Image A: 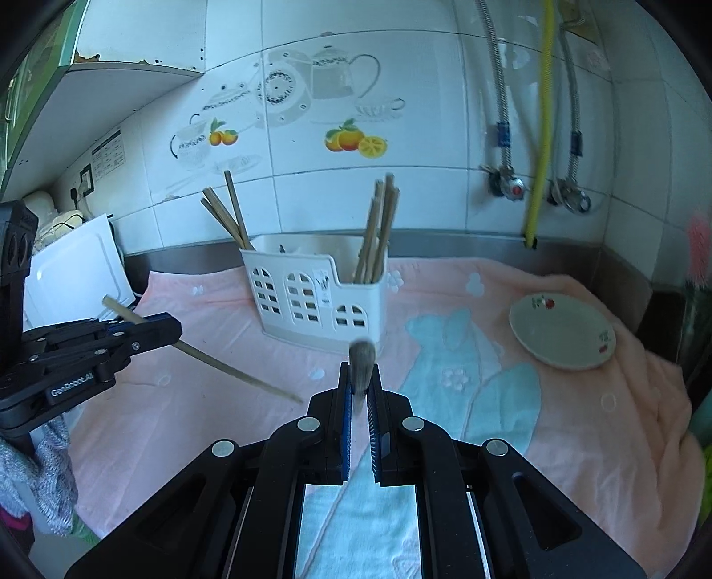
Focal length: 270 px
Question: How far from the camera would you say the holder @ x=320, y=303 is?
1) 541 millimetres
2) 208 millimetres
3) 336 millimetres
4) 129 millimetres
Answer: 3) 336 millimetres

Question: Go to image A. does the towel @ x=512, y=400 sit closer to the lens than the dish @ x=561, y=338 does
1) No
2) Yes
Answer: 2) Yes

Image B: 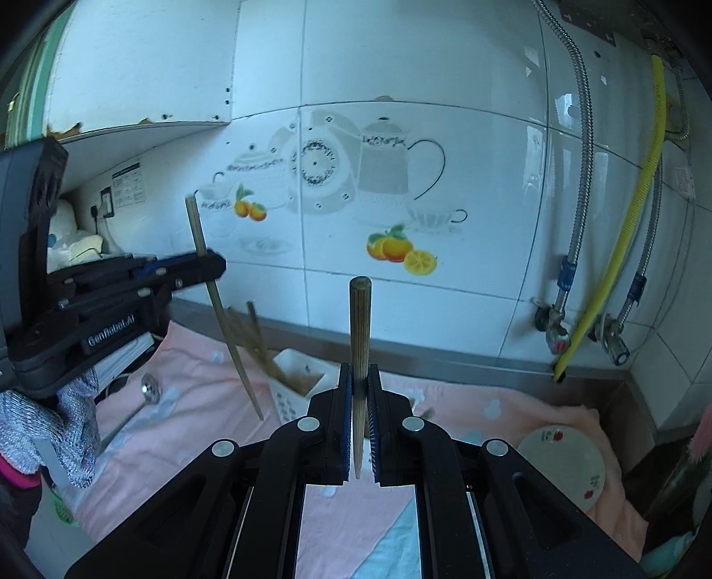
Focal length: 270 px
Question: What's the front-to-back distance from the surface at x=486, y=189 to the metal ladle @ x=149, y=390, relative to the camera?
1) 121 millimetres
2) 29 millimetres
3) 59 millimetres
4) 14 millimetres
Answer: 1) 121 millimetres

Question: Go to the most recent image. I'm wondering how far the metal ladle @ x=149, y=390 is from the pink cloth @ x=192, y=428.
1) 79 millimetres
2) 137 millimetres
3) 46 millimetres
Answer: 2) 137 millimetres

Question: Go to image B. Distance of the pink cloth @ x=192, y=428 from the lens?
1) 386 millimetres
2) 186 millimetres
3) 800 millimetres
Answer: 1) 386 millimetres

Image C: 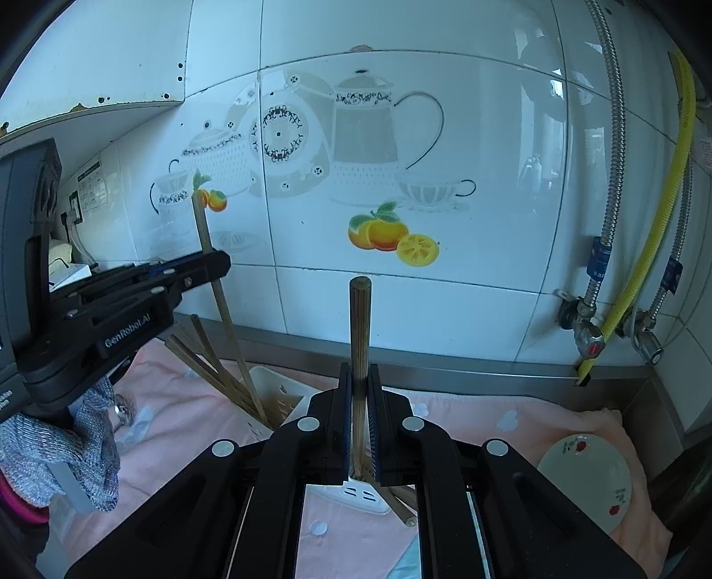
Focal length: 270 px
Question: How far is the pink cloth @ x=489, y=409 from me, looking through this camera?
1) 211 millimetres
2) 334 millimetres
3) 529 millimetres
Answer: 2) 334 millimetres

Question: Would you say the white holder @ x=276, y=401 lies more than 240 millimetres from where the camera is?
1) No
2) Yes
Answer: 2) Yes

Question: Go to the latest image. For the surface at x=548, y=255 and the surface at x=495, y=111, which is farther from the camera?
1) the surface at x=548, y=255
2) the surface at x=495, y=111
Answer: 1) the surface at x=548, y=255

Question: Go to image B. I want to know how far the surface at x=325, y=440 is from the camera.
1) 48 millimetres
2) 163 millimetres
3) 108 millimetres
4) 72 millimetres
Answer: 4) 72 millimetres

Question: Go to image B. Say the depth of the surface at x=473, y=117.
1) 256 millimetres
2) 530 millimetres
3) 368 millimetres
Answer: 1) 256 millimetres

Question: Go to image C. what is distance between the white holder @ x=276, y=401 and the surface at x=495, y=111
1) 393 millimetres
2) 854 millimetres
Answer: 1) 393 millimetres

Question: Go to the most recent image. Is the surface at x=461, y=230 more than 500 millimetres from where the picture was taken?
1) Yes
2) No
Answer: 2) No

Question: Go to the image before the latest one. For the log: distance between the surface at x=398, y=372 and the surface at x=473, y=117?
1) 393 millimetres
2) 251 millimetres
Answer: 1) 393 millimetres

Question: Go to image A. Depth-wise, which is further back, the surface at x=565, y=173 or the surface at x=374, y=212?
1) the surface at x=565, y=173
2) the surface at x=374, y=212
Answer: 1) the surface at x=565, y=173

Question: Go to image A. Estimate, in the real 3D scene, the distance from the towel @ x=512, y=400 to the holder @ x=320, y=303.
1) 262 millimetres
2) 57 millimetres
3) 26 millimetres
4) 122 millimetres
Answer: 1) 262 millimetres

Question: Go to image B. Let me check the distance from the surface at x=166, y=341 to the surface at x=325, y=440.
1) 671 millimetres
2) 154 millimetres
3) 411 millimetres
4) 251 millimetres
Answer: 1) 671 millimetres

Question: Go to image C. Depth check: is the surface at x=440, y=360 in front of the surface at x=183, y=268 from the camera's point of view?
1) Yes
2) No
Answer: 2) No

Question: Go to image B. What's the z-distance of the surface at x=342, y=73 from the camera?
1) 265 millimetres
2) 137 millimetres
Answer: 1) 265 millimetres

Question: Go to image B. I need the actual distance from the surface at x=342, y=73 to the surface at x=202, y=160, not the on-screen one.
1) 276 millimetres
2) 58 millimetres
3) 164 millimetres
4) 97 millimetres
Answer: 1) 276 millimetres

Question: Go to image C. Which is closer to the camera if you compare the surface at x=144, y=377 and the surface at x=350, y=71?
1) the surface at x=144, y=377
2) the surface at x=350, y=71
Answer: 2) the surface at x=350, y=71

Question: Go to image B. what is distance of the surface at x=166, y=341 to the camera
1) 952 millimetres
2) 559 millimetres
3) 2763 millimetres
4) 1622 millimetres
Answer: 2) 559 millimetres

